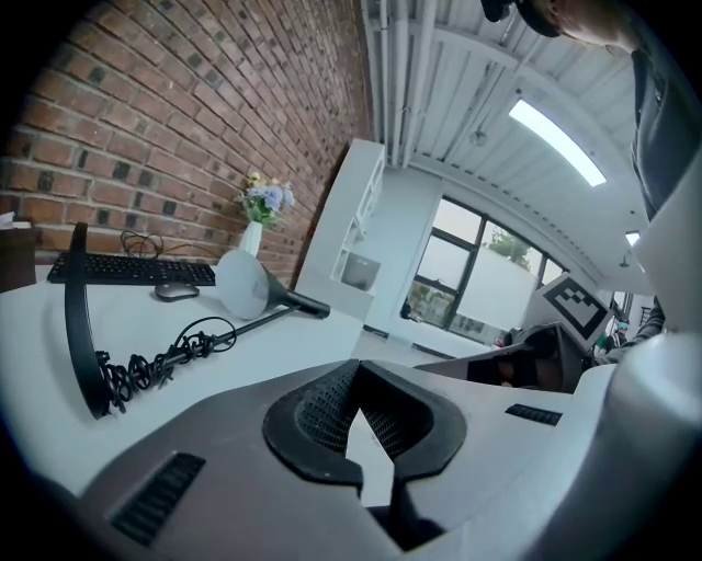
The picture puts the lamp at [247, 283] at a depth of 1 ft.
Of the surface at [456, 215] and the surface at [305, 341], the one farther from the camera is the surface at [456, 215].
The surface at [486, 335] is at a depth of 8 ft.
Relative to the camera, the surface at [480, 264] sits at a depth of 8 ft.
